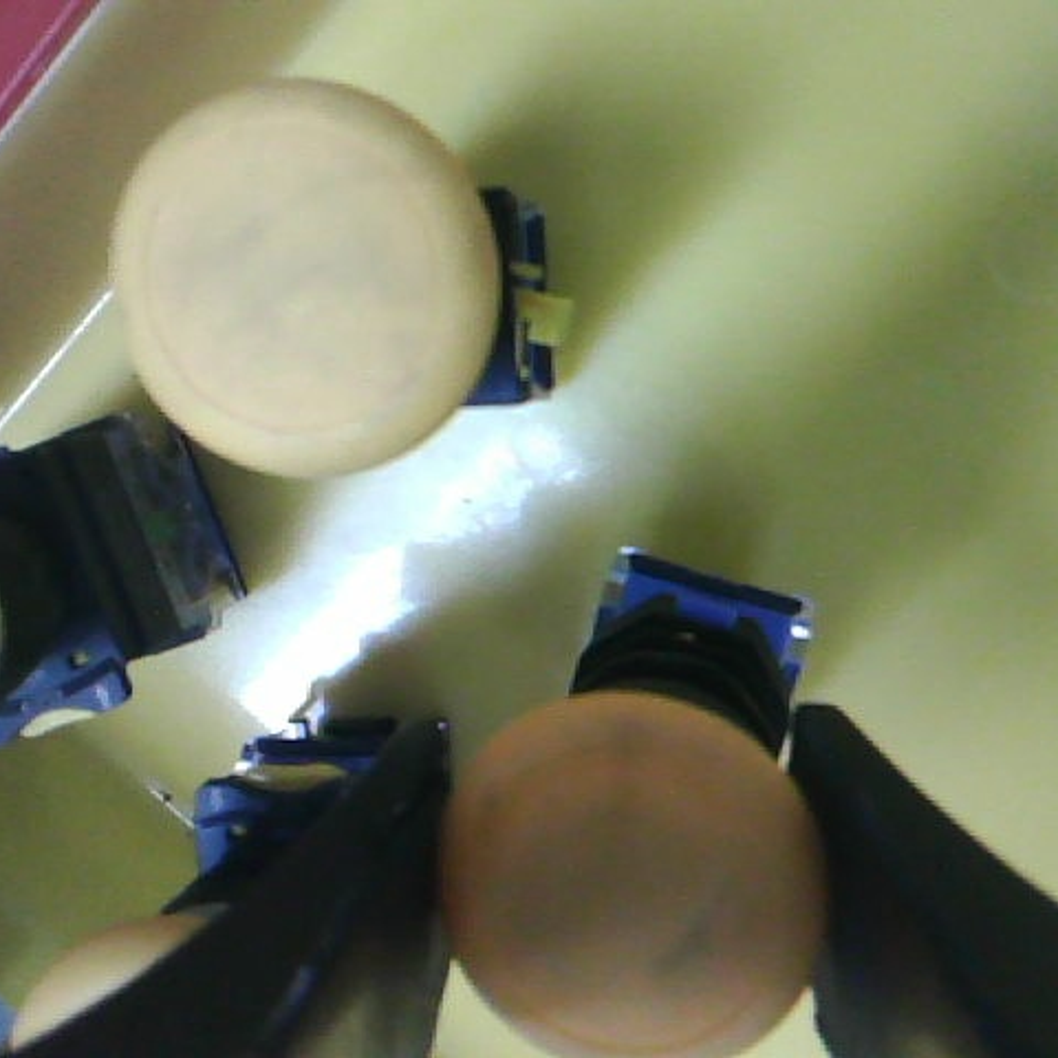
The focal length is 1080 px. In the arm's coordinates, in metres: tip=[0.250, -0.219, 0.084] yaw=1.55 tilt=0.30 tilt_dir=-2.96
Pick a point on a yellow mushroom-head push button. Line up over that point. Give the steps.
Yellow mushroom-head push button: pixel (305, 258)
Where the gripper would land: (638, 801)
Error right in the picture: about -0.032 m
Error up in the picture: about 0.058 m
Picture right, in the arm's axes = (cos(yaw), sin(yaw)) = (cos(1.55), sin(1.55)) = (0.021, 1.000)
Picture up, in the arm's axes = (-sin(yaw), cos(yaw)) = (-1.000, 0.021)
Move = error right * picture right + error up * picture up = -0.032 * (0.021, 1.000) + 0.058 * (-1.000, 0.021) = (-0.059, -0.031) m
Target = tip + move = (0.250, -0.219) + (-0.059, -0.031) = (0.191, -0.250) m
Length of the move = sqrt((-0.059)^2 + (-0.031)^2) = 0.067 m
Lined up to begin with (within 0.02 m)? 0.067 >= 0.02, so no
